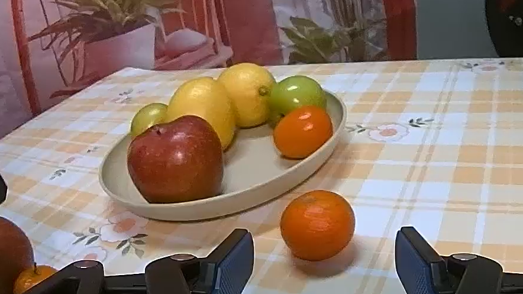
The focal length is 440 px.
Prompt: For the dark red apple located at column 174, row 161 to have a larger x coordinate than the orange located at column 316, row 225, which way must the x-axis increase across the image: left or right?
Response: left

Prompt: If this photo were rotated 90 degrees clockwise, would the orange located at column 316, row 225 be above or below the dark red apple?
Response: below

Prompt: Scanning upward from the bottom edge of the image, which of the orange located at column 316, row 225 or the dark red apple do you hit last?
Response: the dark red apple

